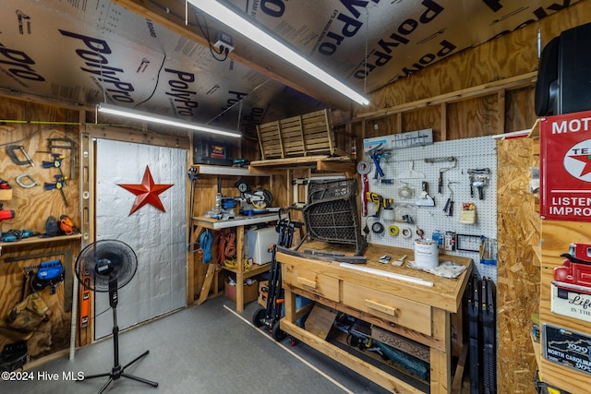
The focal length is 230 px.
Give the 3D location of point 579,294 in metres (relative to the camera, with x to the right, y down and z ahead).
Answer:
(0.80, 0.27, 0.65)

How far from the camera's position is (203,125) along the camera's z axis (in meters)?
2.38

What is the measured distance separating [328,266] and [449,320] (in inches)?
31.4

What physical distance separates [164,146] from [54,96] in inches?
39.8

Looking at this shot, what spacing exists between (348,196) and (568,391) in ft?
4.34

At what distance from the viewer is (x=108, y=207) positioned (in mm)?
2496

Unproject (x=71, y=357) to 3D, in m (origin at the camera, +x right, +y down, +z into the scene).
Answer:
(-2.15, 1.54, 2.22)

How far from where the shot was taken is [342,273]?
5.58 ft

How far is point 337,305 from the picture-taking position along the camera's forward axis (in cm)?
179

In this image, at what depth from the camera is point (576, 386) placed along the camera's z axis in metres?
0.69

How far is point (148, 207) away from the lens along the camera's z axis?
2777 mm

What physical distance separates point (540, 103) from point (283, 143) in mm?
2178

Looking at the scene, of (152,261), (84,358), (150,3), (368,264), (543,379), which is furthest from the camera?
(152,261)

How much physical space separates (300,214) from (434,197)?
1797 millimetres

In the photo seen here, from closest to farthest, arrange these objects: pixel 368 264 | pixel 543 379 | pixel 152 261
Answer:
pixel 543 379, pixel 368 264, pixel 152 261

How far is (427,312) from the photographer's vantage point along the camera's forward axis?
1360 mm

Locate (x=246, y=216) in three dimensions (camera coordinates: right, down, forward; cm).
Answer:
(-69, 27, 320)

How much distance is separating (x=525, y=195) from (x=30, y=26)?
314 cm

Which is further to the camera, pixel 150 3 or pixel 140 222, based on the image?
pixel 140 222

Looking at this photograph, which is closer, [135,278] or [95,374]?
[95,374]

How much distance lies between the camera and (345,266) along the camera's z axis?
1715mm

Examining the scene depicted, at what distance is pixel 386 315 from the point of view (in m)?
1.51

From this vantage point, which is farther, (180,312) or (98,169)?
(180,312)
